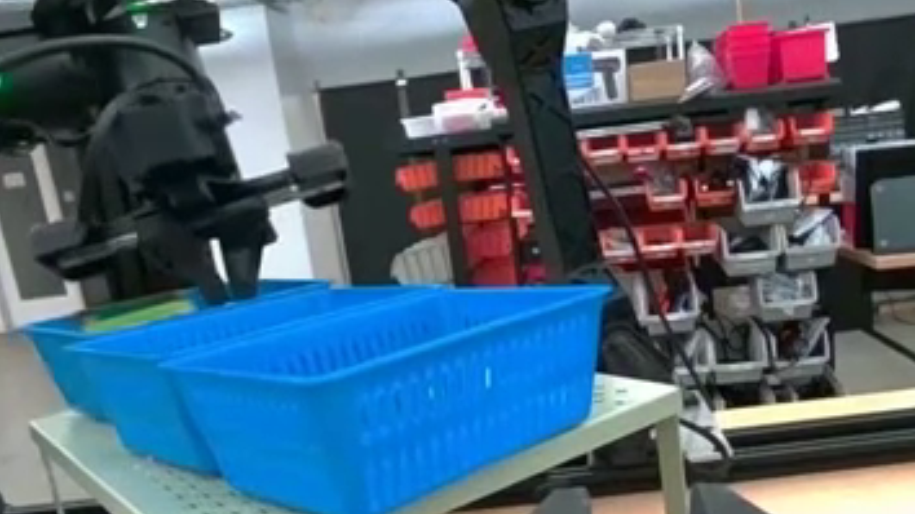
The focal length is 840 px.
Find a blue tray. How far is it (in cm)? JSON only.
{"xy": [352, 411], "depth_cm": 26.2}
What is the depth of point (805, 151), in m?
2.147
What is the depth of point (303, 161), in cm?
50.5
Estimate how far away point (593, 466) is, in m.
0.695
